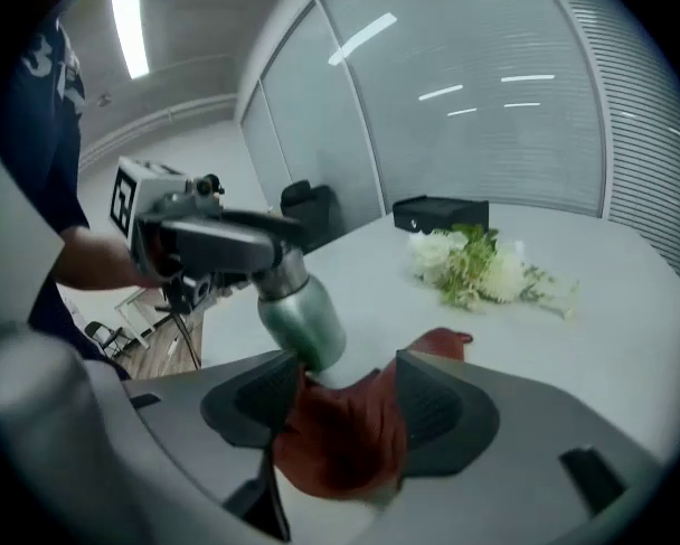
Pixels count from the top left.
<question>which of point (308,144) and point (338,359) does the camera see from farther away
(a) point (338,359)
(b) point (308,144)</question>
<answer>(b) point (308,144)</answer>
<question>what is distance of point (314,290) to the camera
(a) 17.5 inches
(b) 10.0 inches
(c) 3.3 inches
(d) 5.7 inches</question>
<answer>(d) 5.7 inches</answer>
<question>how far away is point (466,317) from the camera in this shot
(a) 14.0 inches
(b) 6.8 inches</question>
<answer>(b) 6.8 inches</answer>
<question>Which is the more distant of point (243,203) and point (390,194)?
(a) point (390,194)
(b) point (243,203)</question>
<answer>(b) point (243,203)</answer>
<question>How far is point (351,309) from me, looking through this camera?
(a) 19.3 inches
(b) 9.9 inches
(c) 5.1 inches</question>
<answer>(b) 9.9 inches</answer>
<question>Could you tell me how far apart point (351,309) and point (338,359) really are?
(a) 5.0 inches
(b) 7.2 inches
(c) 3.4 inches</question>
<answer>(c) 3.4 inches</answer>
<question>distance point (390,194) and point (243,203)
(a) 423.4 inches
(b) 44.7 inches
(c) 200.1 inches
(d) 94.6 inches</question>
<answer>(d) 94.6 inches</answer>
